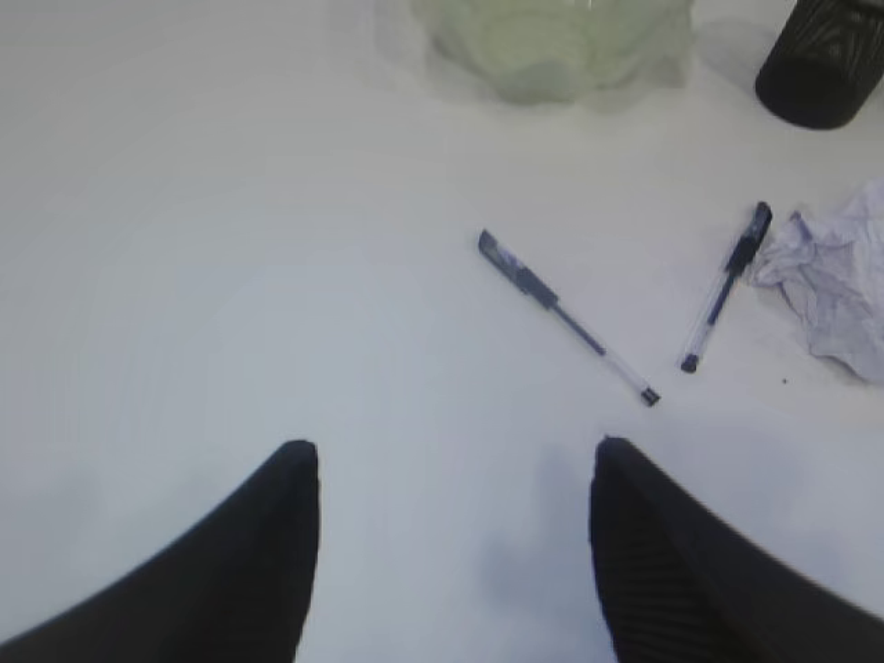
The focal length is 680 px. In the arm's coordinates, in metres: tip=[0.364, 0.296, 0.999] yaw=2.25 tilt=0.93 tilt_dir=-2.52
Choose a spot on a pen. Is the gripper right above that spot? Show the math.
Pen: pixel (502, 258)
Where the gripper would land: (403, 644)
Error right in the image ≈ 0.053 m
Error up in the image ≈ 0.222 m
Image right, in the arm's axes = (cos(yaw), sin(yaw)) = (cos(2.25), sin(2.25)) = (-0.628, 0.778)
Image up, in the arm's axes = (-sin(yaw), cos(yaw)) = (-0.778, -0.628)
Move = error right * image right + error up * image up = 0.053 * (-0.628, 0.778) + 0.222 * (-0.778, -0.628) = (-0.206, -0.098) m
New position = tip + move = (0.364, 0.296) + (-0.206, -0.098) = (0.158, 0.198) m
Distance to move = sqrt((-0.206)^2 + (-0.098)^2) = 0.228 m
Lined up (within 0.02 m)? 0.228 >= 0.02, so no
